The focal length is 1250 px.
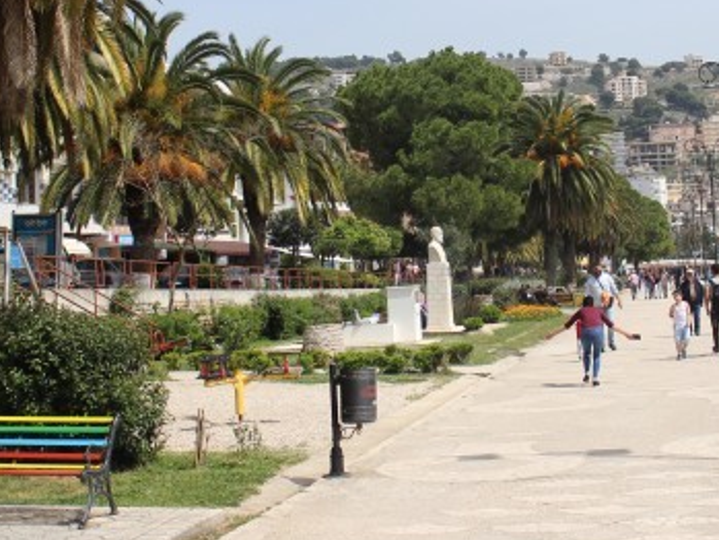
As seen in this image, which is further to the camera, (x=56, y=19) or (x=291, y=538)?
(x=56, y=19)

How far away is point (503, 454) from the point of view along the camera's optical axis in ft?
42.0

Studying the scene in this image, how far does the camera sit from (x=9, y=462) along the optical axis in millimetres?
10617

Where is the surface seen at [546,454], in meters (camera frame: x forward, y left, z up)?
(12.62, -1.89, -1.86)

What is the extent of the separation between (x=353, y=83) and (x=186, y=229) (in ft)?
72.4

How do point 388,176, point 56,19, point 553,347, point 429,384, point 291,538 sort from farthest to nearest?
1. point 388,176
2. point 553,347
3. point 429,384
4. point 56,19
5. point 291,538

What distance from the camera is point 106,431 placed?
10.5 m

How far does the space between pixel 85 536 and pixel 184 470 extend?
3231 millimetres

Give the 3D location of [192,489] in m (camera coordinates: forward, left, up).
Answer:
(10.89, 1.42, -1.87)

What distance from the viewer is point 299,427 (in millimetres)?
15791

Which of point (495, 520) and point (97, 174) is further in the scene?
point (97, 174)

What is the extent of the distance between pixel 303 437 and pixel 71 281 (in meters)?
15.9

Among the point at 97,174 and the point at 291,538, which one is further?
the point at 97,174

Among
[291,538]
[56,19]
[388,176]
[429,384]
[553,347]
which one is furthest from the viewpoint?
[388,176]

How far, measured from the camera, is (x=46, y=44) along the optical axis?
12.0 m

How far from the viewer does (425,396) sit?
19.1 meters

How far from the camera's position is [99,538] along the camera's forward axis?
8.70m

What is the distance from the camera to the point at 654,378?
21.5m

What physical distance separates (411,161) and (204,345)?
89.2 feet

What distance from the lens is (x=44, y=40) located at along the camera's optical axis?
1201 cm

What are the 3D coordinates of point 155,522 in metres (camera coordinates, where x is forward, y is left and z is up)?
(9.24, 1.47, -1.82)

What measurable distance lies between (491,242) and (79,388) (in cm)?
5047

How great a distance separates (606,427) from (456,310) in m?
31.4
